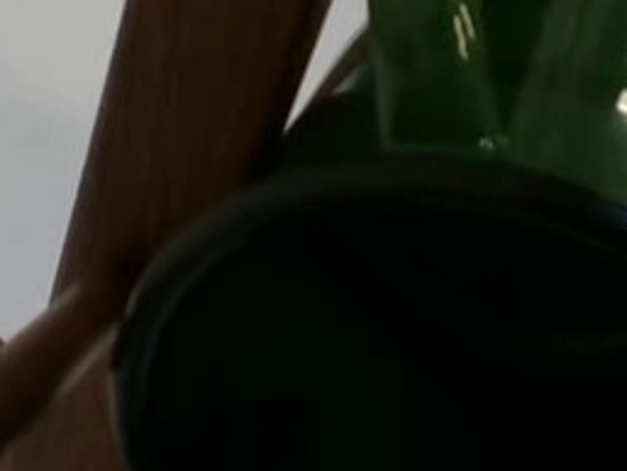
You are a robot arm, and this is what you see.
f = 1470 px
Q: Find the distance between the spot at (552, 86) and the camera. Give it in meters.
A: 0.166 m
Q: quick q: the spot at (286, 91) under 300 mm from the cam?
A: yes
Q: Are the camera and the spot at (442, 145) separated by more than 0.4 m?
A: no
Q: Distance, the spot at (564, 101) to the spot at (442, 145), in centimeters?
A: 1.6 cm
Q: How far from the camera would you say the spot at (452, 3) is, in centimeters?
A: 16.0 cm
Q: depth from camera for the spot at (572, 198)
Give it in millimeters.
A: 155 mm
